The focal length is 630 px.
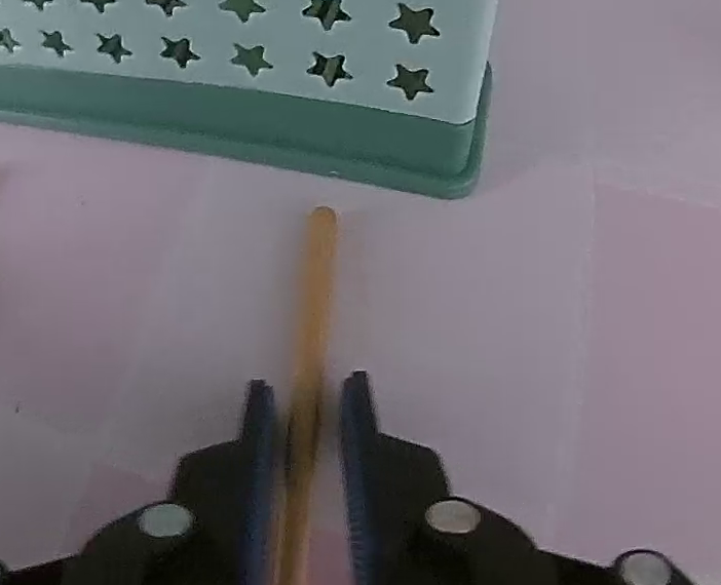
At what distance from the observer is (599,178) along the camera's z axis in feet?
0.535

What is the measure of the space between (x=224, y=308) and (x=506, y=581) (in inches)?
3.74

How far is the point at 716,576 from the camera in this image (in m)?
0.114

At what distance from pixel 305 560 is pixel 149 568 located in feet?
0.181

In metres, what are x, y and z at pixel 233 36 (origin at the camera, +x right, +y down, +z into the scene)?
(-0.028, -0.057, 0.130)

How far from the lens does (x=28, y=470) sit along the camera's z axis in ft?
0.409

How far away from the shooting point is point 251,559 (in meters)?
0.076

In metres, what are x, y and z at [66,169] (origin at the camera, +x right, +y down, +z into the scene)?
(-0.083, -0.034, 0.164)

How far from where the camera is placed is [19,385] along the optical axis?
134mm

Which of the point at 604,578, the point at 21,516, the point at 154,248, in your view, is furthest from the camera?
the point at 154,248

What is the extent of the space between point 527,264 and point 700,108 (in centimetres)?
9.0

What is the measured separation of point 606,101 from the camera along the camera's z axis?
17.7cm

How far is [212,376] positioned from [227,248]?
0.033 metres

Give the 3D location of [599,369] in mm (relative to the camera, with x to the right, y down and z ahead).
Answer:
(55, 18, 138)

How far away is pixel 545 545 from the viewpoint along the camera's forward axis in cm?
12.0

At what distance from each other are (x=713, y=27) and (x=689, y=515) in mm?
177

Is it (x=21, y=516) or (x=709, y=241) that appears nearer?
(x=21, y=516)

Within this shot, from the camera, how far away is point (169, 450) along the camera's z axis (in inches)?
5.06

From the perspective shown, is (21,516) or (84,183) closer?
(21,516)

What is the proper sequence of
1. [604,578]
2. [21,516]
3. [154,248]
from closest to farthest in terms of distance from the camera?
[604,578], [21,516], [154,248]

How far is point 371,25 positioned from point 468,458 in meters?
0.092

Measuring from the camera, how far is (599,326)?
14.3cm
